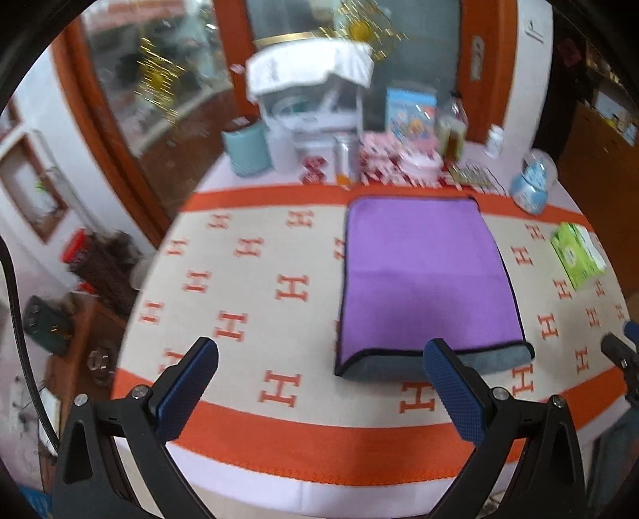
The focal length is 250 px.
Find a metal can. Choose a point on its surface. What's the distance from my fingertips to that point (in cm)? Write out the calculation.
Where the fingertips would meet: pixel (317, 334), depth ≈ 13.1 cm
Metal can: pixel (347, 143), depth ≈ 41.5 cm
Ahead = object depth - fingertip depth = 41.5 - 13.1 = 28.4 cm
Right of the fingertips ≈ 5.5 cm
Down from the fingertips ≈ -27.4 cm
Distance = sqrt(ahead^2 + right^2 + down^2) = sqrt(28.4^2 + 5.5^2 + (-27.4)^2) = 39.8 cm
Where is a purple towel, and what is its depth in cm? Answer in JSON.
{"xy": [427, 272], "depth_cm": 35.5}
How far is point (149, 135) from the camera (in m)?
0.927
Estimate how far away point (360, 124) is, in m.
0.529
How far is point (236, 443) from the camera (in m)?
0.241
